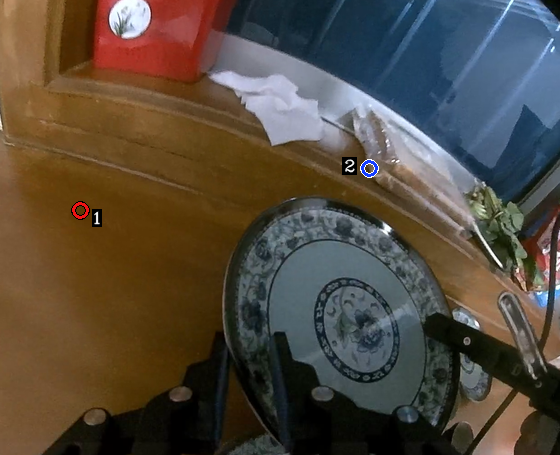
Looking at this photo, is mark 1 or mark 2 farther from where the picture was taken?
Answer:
mark 2
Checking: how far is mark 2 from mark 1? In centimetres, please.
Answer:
27.7 cm
